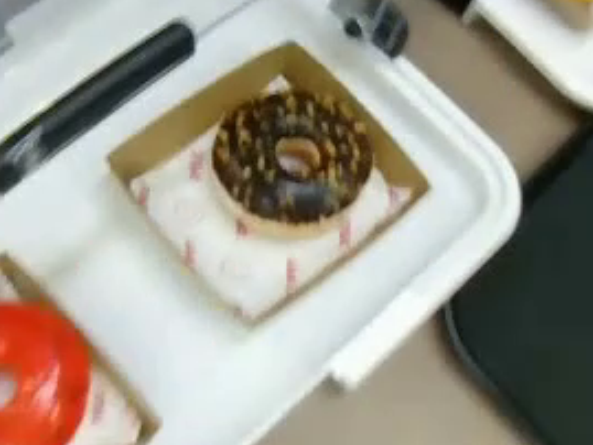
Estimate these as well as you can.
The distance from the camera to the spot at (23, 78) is 27.6 centimeters.
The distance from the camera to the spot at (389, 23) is 46.9 centimeters.
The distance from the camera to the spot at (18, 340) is 38.6 centimeters.
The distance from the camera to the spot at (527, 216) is 50.9 centimeters.
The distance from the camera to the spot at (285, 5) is 51.8 centimeters.
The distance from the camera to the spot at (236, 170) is 44.8 centimeters.
